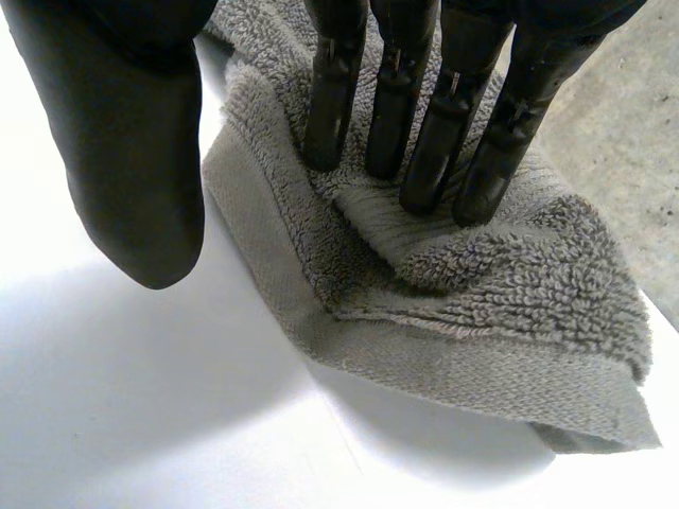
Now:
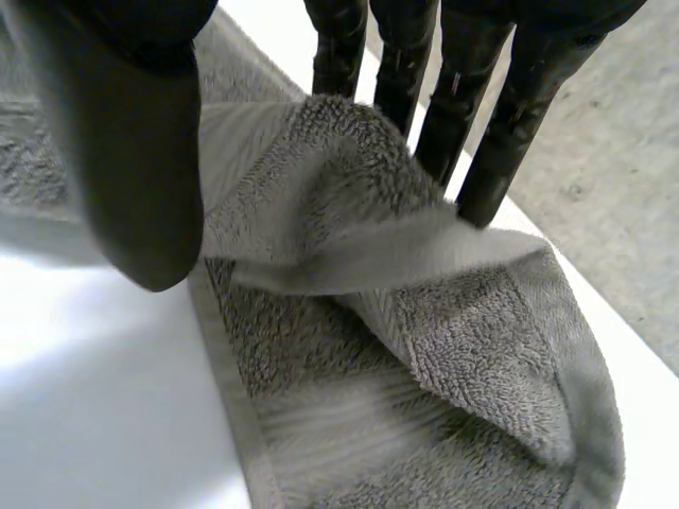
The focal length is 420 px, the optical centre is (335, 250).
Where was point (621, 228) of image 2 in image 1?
out of view
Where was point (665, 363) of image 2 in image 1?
out of view
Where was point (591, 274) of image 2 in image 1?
[676, 314]
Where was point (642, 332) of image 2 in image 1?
out of view
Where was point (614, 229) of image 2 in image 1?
out of view
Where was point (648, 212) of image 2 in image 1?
out of view
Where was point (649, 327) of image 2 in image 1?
out of view
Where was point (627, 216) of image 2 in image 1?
out of view
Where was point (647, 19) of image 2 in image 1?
out of view
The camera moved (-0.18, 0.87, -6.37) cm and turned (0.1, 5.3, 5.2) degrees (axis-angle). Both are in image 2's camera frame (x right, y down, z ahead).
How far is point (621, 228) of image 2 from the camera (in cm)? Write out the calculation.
Match in image 1: out of view, so can't triangulate
Depth ~ 56.9 cm
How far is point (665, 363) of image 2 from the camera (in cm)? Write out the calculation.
Match in image 1: out of view, so can't triangulate
Depth ~ 55.8 cm
